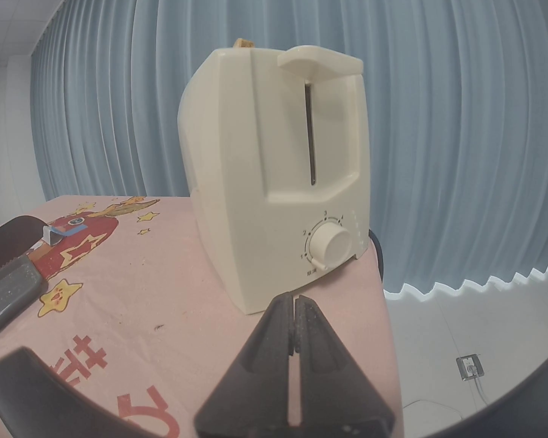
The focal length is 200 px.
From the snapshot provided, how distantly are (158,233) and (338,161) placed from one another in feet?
0.82

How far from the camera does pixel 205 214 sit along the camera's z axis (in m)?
0.13

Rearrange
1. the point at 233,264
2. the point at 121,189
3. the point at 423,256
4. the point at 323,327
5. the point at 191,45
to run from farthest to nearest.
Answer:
the point at 121,189 > the point at 423,256 > the point at 191,45 > the point at 233,264 > the point at 323,327

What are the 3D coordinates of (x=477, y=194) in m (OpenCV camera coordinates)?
(0.910, -0.082, 0.603)

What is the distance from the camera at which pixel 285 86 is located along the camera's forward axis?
0.09 metres

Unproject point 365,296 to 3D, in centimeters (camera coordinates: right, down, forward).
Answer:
(6.5, 5.9, 13.1)

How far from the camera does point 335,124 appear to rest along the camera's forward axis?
0.12 metres

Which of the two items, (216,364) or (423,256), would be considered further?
(423,256)

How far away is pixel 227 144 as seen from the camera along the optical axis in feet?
0.29

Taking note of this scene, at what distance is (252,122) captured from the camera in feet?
0.29

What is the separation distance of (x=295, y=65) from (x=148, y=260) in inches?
8.90

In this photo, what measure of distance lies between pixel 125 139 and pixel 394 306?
5.824ft

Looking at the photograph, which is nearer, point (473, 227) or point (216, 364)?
point (216, 364)

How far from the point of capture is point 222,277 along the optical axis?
0.15 m

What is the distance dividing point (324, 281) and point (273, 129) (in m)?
0.12

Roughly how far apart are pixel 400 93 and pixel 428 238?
26.22 inches

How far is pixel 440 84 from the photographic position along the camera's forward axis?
48.4cm

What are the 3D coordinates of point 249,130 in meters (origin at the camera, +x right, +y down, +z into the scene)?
(-0.012, -0.042, 0.089)

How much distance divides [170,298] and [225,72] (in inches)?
6.46

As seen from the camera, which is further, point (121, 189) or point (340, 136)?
point (121, 189)

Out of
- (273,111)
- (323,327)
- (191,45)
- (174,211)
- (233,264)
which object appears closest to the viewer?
(323,327)

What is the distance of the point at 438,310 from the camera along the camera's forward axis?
0.75m

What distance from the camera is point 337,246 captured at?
123 millimetres
